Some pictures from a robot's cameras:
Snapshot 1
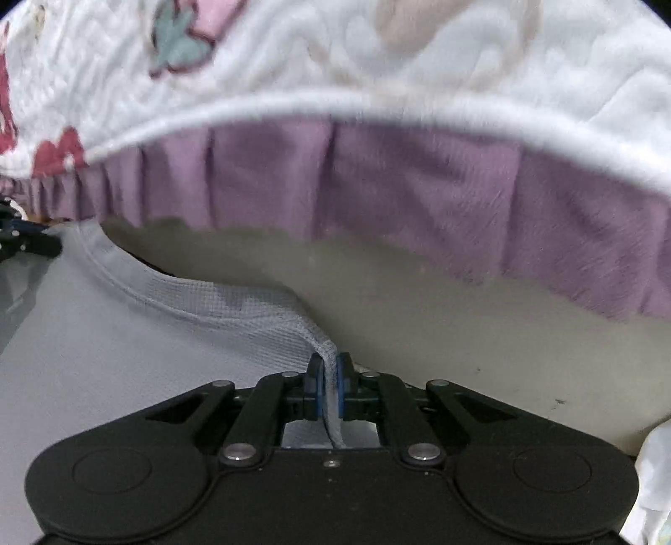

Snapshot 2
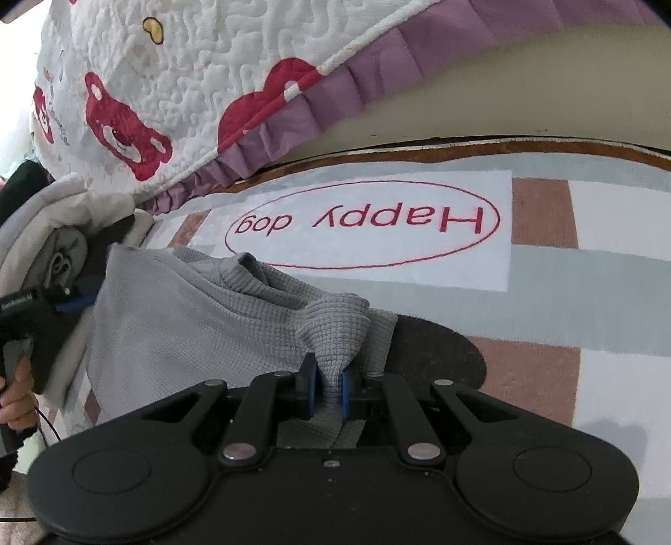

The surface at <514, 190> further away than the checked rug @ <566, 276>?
Yes
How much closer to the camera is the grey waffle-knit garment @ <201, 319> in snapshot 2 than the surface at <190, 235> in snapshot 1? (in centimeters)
7 centimeters
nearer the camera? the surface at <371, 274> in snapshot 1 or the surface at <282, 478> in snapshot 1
The surface at <282, 478> in snapshot 1
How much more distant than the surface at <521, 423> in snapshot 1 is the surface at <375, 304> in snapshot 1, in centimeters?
14 centimeters
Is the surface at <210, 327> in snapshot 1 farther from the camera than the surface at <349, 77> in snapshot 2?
No
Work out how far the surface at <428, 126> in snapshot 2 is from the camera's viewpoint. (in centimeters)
25 centimeters
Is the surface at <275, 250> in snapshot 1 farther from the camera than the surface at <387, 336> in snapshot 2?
Yes
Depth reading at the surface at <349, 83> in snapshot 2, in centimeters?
22 centimeters
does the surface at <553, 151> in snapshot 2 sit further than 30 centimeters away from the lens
No
